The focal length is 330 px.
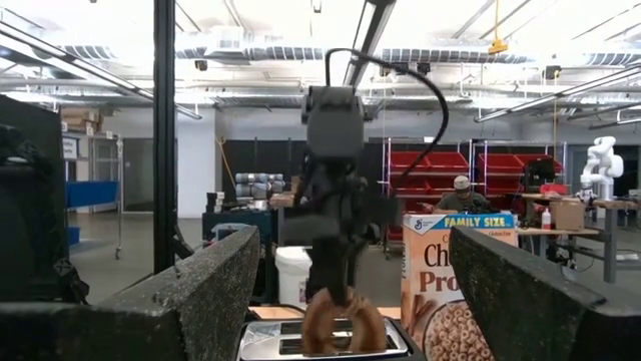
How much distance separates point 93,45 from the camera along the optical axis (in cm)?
343.6

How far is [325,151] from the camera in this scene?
1.049ft

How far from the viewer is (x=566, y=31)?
3.50 m

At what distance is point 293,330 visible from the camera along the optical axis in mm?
403

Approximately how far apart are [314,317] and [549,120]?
5.64m

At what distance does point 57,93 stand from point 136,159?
1329mm

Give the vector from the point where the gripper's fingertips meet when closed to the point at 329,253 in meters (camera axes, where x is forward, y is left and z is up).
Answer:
(0.252, 0.003, -0.060)

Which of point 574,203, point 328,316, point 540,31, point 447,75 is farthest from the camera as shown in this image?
point 447,75

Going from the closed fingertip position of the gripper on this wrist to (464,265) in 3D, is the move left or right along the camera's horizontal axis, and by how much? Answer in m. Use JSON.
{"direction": "right", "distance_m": 0.032}

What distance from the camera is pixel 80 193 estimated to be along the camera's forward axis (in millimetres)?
3405

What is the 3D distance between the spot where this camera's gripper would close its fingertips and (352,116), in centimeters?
23.2

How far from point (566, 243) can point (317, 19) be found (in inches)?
141.36

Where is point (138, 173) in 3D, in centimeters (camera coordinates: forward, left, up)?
(463.0, 263.5, 12.1)

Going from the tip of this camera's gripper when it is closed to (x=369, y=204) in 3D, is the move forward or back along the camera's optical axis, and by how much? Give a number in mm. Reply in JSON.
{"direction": "forward", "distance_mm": 265}

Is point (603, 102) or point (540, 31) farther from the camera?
point (603, 102)

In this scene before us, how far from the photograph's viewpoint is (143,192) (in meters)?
4.60

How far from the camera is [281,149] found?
14.863 ft

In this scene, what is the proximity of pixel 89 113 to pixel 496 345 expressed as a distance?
4.44 m

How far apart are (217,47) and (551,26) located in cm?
357.8

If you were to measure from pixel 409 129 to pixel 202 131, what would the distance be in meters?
3.06

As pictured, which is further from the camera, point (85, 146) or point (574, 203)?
point (85, 146)

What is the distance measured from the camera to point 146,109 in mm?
4740

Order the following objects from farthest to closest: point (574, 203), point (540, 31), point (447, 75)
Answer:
point (447, 75)
point (540, 31)
point (574, 203)

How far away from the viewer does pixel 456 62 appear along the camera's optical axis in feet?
12.04

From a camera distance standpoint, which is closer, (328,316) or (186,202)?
(328,316)

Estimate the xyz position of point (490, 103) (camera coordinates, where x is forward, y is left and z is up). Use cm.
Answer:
(462.0, -240.1, 112.4)

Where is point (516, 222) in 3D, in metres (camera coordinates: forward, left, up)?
(0.562, -0.337, -0.069)
